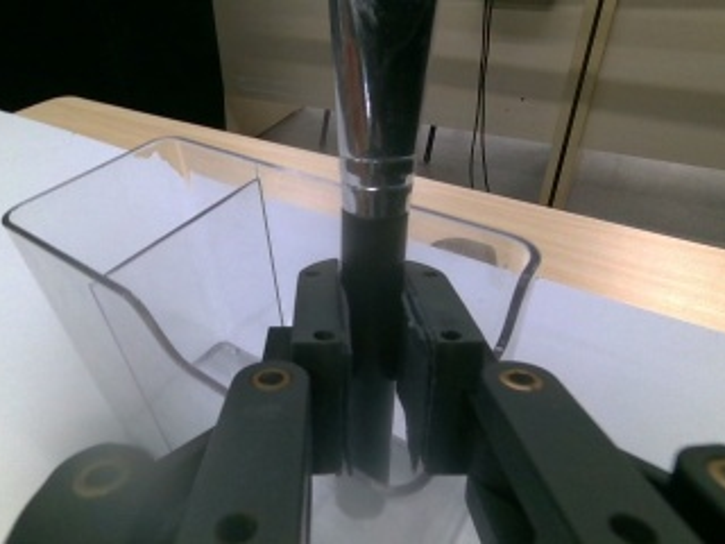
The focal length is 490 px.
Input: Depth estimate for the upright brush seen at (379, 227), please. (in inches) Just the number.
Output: 3.3
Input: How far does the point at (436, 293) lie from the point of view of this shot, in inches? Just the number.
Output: 3.6
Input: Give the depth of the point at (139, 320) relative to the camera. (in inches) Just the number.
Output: 4.0
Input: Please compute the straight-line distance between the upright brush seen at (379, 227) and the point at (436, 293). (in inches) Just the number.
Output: 0.7
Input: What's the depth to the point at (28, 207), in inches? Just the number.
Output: 5.1
